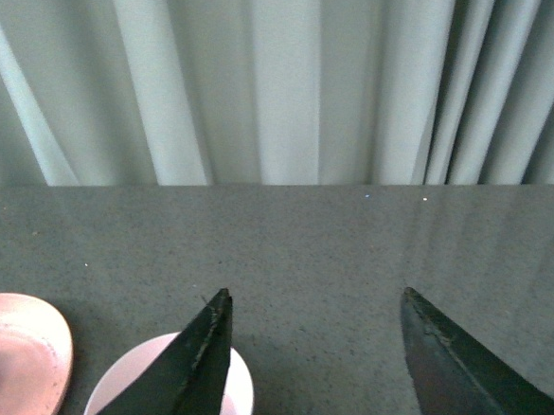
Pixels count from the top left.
closer: pixel (254,283) or pixel (107,74): pixel (254,283)
pixel (267,225) range from camera (centimetres): 51.7
distance from pixel (175,252) to pixel (254,283) (centimetres): 11.7
pixel (130,294) / pixel (267,225) distance (centimetres): 19.3
depth order pixel (148,86) vs pixel (130,294) - farther: pixel (148,86)
distance pixel (107,74) to pixel (148,86) (centimetres): 7.7
pixel (229,66) distance from viewpoint (centimetres): 52.1
